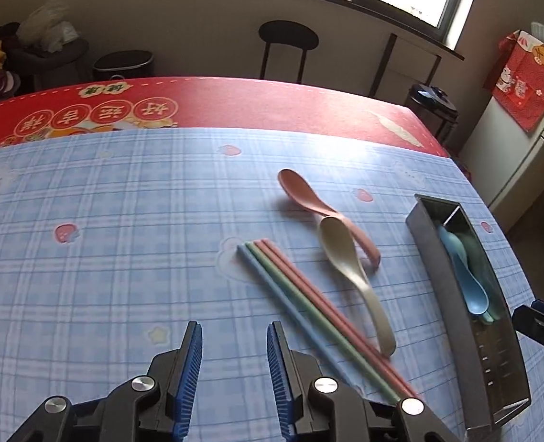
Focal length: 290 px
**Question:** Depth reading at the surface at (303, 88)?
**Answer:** Estimated at 23.0 inches.

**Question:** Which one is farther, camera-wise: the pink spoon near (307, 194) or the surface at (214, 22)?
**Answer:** the surface at (214, 22)

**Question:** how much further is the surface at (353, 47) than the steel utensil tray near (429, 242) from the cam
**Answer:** 35.1 inches more distance.

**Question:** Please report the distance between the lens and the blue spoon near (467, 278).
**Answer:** About 12.0 inches.

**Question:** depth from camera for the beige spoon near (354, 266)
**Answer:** 11.0 inches.

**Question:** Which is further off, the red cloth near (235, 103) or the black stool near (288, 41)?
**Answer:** Farther: the black stool

